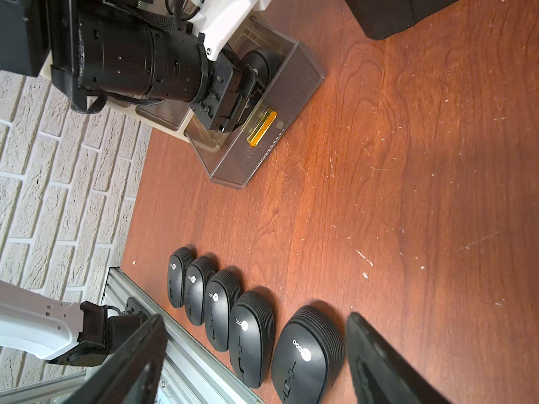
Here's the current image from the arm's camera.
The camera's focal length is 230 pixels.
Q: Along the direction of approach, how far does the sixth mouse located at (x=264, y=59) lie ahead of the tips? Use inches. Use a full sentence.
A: The approach depth from the fingertips to the sixth mouse located at (x=264, y=59) is about 9.3in.
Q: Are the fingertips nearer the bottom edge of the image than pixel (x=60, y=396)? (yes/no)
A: No.
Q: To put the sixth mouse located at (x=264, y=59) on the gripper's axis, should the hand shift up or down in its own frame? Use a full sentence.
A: In gripper coordinates, pointing straight at the sixth mouse located at (x=264, y=59) requires the gripper to move up.
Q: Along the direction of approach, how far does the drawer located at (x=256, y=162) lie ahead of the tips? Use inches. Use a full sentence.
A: The approach depth from the fingertips to the drawer located at (x=256, y=162) is about 9.9in.
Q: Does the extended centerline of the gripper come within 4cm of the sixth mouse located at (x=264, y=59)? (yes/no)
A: No
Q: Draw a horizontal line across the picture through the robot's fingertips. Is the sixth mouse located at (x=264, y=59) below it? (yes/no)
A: No.
